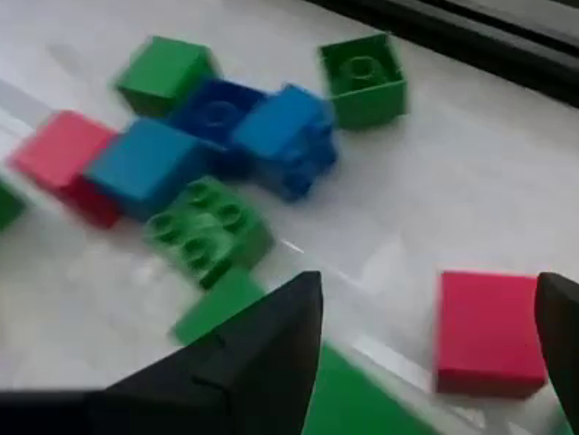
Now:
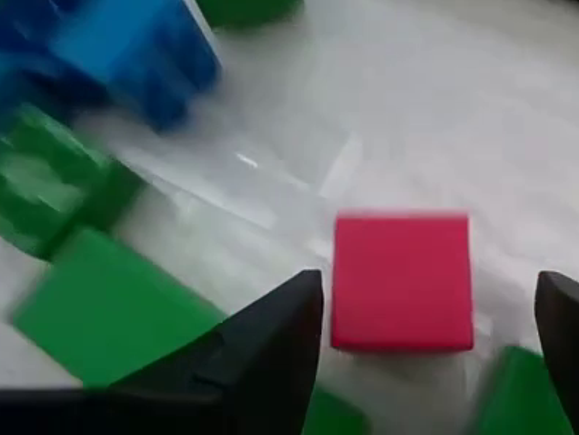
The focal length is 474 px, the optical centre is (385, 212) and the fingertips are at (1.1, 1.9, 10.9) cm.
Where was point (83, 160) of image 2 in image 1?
[240, 217]
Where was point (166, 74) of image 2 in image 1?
[306, 157]
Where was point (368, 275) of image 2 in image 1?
[464, 318]
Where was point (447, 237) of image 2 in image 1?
[520, 291]
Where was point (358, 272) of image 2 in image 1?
[456, 315]
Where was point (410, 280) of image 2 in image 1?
[496, 324]
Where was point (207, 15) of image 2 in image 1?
[338, 117]
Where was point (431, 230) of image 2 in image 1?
[509, 285]
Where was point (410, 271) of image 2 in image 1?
[495, 317]
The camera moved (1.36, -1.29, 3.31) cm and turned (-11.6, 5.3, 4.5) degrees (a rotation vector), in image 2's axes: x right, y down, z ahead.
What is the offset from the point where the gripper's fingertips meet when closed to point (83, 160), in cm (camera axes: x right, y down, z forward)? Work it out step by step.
In image 1: (240, 217)
Lens distortion: small
With the camera's turn undone = (240, 217) rotated by (11.6, -5.3, -4.5) degrees = (185, 132)
Disparity in x = 185 − 83 = 102 px
Pixels from centre = 185 − 385 = -200 px
Depth = (focal length × move right − pixels from centre × move ahead) / disparity = (474 × 1.36 − (-200) × 3.31) / 102 = (644.64 − (-662)) / 102 = 1306.64 / 102 = 12.8 cm
Right of the camera = (x − centre x) × depth / focal length = (83 − 385) × 12.8 / 474 = -8.2 cm
Down from the camera = (y − centre y) × depth / focal length = (160 − 212) × 12.8 / 474 = -1.4 cm
From the fingertips = (right, down, depth) − fingertips = (-8.2, -1.4, 12.8) − (1.1, 1.9, 10.9) = (-9.3, -3.3, 1.9) cm
Between the fingers? no
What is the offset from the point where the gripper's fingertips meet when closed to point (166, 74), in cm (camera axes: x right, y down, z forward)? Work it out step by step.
In image 1: (306, 157)
Lens distortion: small
With the camera's turn undone = (306, 157) rotated by (11.6, -5.3, -4.5) degrees = (247, 62)
Disparity in x = 247 − 166 = 81 px
Pixels from centre = 247 − 385 = -138 px
Depth = (focal length × move right − pixels from centre × move ahead) / disparity = (474 × 1.36 − (-138) × 3.31) / 81 = (644.64 − (-456.78)) / 81 = 1101.42 / 81 = 13.6 cm
Right of the camera = (x − centre x) × depth / focal length = (166 − 385) × 13.6 / 474 = -6.3 cm
Down from the camera = (y − centre y) × depth / focal length = (74 − 212) × 13.6 / 474 = -4.0 cm
From the fingertips = (right, down, depth) − fingertips = (-6.3, -4.0, 13.6) − (1.1, 1.9, 10.9) = (-7.4, -5.9, 2.7) cm
Between the fingers? no
